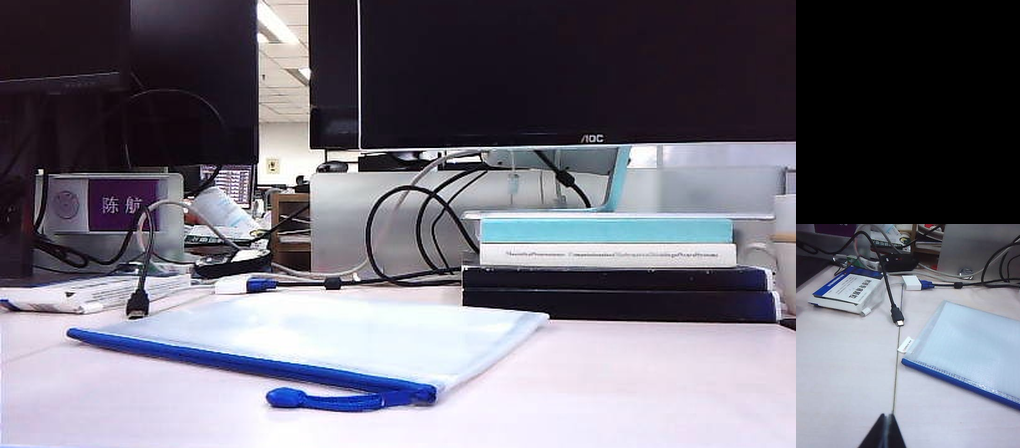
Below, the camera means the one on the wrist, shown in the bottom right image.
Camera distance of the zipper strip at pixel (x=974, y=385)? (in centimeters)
28.1 centimeters
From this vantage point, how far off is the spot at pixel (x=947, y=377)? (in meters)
0.287 meters
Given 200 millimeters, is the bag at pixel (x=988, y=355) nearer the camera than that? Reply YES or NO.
NO
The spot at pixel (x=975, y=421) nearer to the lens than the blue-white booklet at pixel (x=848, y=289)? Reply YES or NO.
YES
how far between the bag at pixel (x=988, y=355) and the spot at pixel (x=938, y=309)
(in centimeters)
15.5 centimeters
